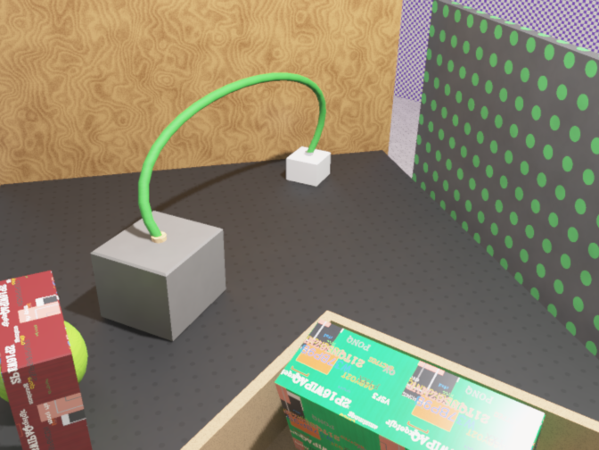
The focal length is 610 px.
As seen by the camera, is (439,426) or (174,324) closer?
(439,426)

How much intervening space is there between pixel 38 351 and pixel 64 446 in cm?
7.1

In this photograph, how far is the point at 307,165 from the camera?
3.120 ft

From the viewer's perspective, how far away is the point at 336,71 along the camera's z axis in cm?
100.8

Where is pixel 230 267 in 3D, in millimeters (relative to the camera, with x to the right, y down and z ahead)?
(-85, 52, 758)

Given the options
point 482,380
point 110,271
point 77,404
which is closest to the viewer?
point 77,404

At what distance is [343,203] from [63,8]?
1.558ft

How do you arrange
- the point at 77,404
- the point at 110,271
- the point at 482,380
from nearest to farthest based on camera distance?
the point at 77,404
the point at 482,380
the point at 110,271

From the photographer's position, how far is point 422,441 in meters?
0.40

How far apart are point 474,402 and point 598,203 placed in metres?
0.39

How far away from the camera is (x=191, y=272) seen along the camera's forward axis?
635 millimetres

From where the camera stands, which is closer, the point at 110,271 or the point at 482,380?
the point at 482,380

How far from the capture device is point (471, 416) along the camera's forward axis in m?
0.40

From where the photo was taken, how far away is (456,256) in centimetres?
78.9

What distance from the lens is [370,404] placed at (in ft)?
1.39

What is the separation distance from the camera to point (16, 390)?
356 mm

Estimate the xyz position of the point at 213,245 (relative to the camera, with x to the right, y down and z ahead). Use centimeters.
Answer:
(-9.2, 2.3, 66.5)

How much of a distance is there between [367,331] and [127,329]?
0.876 ft

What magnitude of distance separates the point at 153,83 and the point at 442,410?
70.1 cm

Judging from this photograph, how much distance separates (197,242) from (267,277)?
12.4cm

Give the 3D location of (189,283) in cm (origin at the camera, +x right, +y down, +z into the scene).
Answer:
(-11.3, 6.0, 63.7)

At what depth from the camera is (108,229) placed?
833 mm
